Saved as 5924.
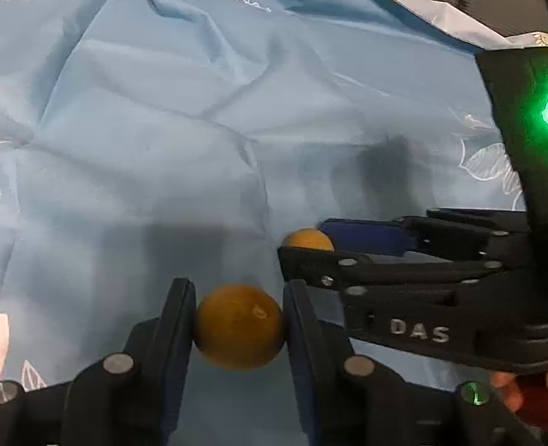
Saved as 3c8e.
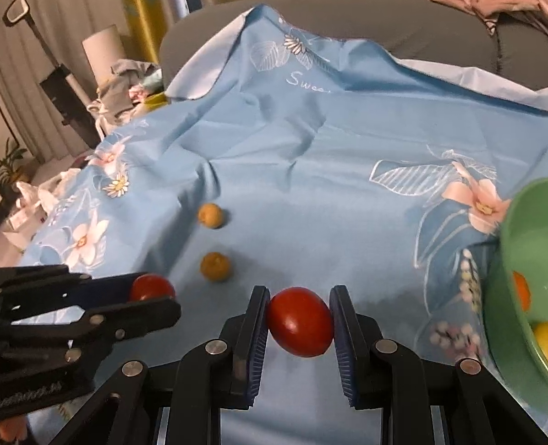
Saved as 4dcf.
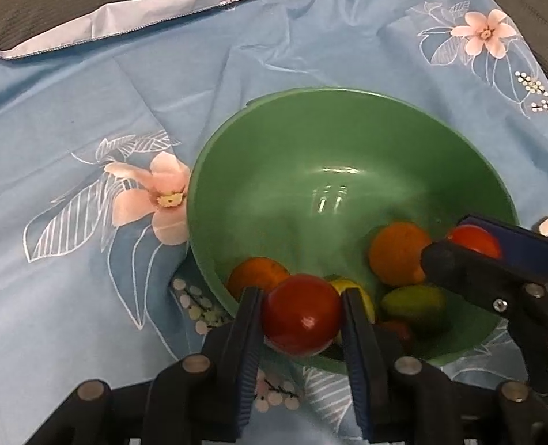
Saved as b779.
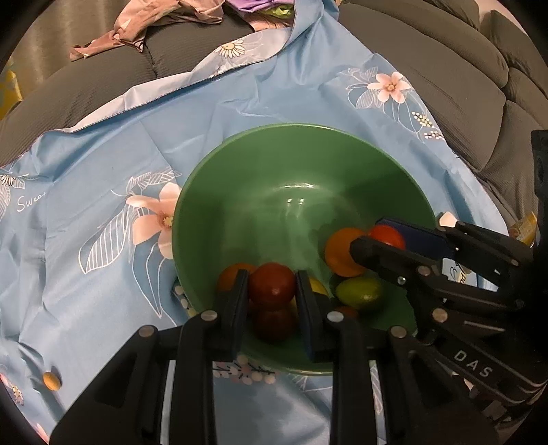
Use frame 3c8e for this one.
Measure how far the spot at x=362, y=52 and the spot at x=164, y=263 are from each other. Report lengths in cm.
44.3 centimetres
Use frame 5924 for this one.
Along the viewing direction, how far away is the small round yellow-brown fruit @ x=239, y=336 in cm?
10.3 centimetres
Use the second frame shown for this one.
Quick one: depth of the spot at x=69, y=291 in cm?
12.9 centimetres
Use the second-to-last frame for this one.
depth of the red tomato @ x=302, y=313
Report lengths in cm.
10.5 centimetres
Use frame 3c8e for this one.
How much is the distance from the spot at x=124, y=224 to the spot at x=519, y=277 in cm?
41.7 centimetres
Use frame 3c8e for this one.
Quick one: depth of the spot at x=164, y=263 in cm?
26.2 centimetres
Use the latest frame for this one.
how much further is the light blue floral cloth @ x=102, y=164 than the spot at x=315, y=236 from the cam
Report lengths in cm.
3.9 centimetres
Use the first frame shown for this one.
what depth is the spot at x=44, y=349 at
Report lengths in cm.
14.3 centimetres
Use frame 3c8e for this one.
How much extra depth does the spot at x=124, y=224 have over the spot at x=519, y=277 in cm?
17.6 centimetres
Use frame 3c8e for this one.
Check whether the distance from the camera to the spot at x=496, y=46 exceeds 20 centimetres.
yes
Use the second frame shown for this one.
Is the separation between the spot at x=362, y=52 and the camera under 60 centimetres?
yes
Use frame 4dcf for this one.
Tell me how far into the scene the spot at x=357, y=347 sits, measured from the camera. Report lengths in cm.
8.6 centimetres
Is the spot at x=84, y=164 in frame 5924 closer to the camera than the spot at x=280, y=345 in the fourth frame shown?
no
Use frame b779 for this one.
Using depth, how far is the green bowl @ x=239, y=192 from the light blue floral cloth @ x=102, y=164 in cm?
26.5 centimetres
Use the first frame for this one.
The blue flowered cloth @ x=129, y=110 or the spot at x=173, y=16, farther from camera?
the spot at x=173, y=16
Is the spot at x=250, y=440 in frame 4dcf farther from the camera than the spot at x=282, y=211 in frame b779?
no
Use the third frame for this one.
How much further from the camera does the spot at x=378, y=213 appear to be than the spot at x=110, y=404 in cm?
21.0 centimetres
